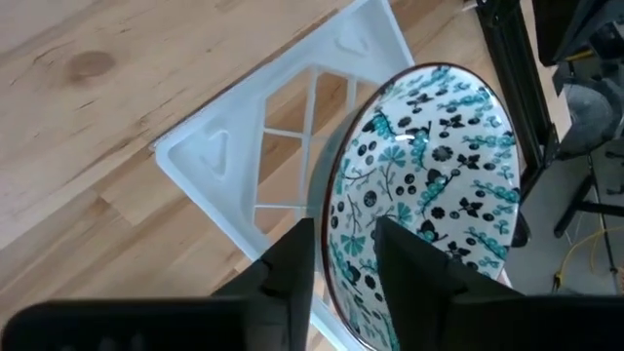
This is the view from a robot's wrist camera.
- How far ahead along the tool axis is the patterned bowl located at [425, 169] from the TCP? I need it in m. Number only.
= 0.066
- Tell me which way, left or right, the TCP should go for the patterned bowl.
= right
